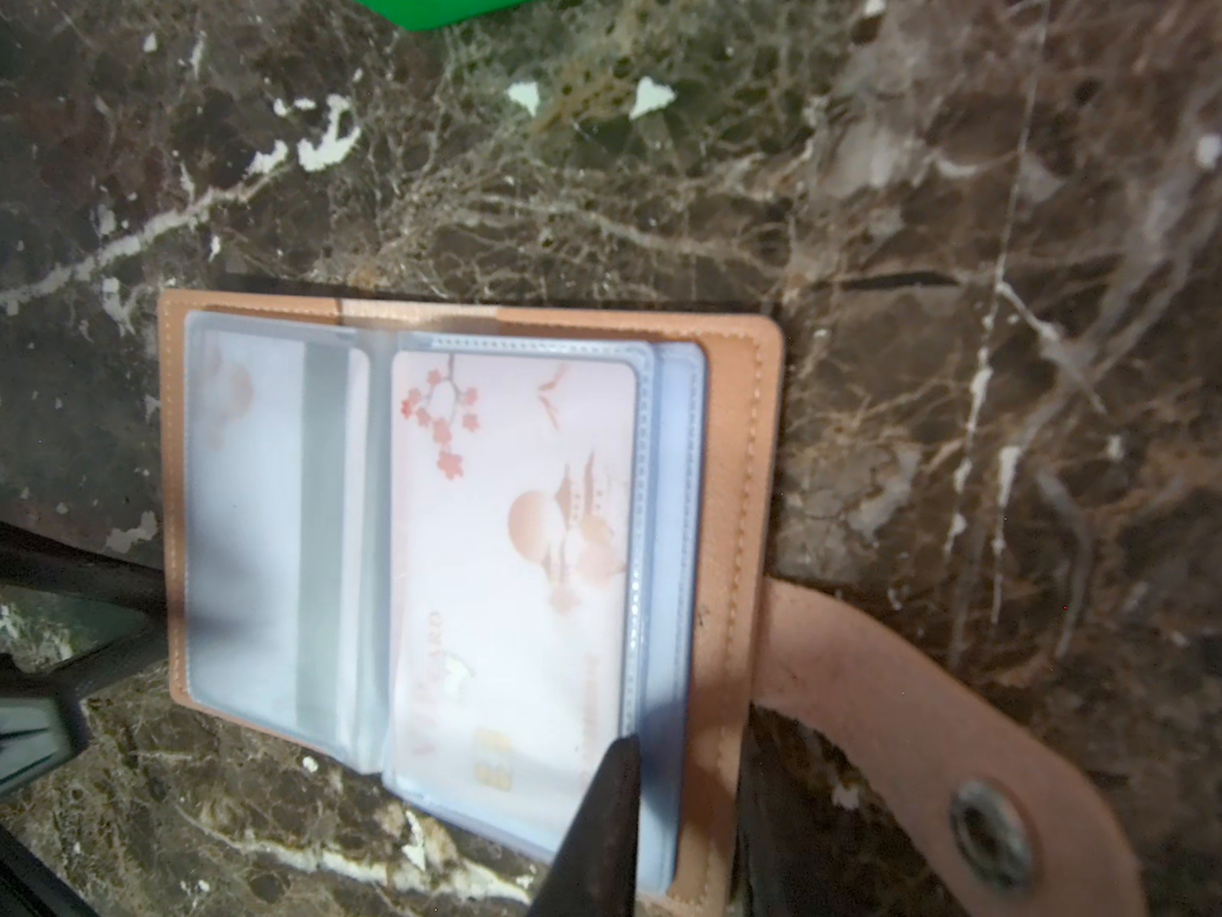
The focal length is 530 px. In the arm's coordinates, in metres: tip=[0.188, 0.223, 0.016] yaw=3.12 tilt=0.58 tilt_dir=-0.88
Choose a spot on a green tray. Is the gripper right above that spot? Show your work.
Green tray: pixel (410, 7)
Spot straight below the gripper: (679, 767)
Error right in the picture ≈ -0.054 m
Error up in the picture ≈ 0.134 m
Picture right, in the arm's axes = (cos(yaw), sin(yaw)) = (cos(3.12), sin(3.12)) = (-1.000, 0.022)
Picture up, in the arm's axes = (-sin(yaw), cos(yaw)) = (-0.022, -1.000)
Move = error right · picture right + error up · picture up = -0.054 · (-1.000, 0.022) + 0.134 · (-0.022, -1.000) = (0.051, -0.135) m
Target = tip + move = (0.188, 0.223) + (0.051, -0.135) = (0.239, 0.088) m
Length of the move = √(0.051² + (-0.135)²) = 0.144 m
Lined up (within 0.02 m)? 0.144 ≥ 0.02, so no
